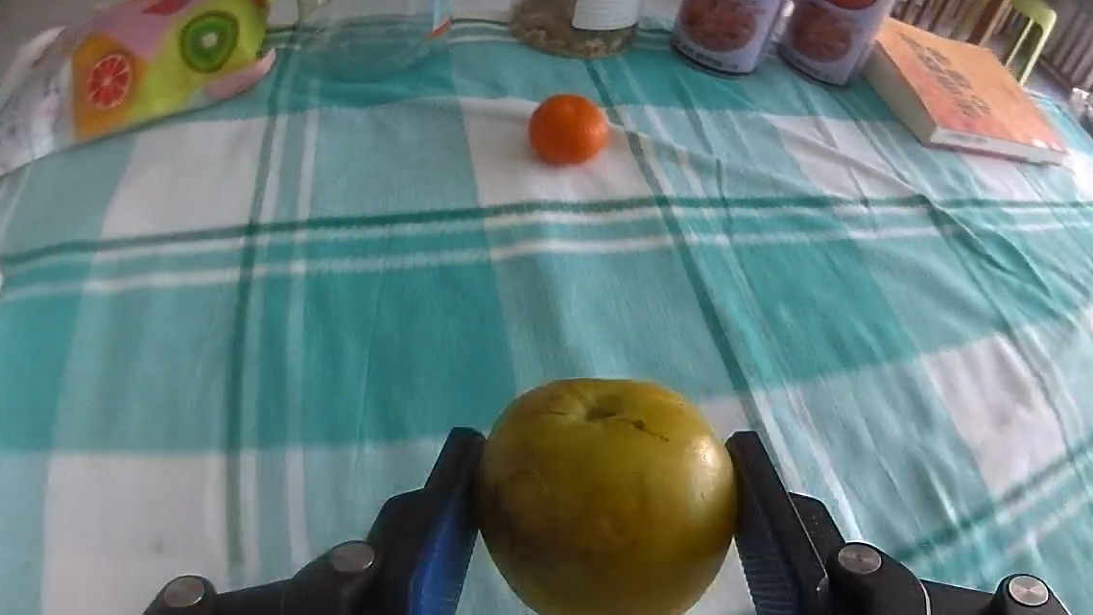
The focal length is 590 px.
**teleop here, will the tangerine fit between the pads at 0.65 inches open? Yes or no?**
No

**From this vantage point, how far off is the tangerine, in inches? Reply in plain English.**
The tangerine sits 10.0 inches from the camera.

**Along the viewing direction, how far away is the book, in inches? Reply in plain English.**
Seen from the camera, the book lies at a depth of 15.1 inches.

**Find the depth of the green fruit. Use inches. Reply in plain English.**
The distance from the camera to the green fruit is 3.5 inches.

**How far is the green fruit at (608, 504) located from the tangerine at (569, 127), in inches? Reply in plain English.**
The real-world distance between the green fruit and the tangerine is approximately 7.8 inches.

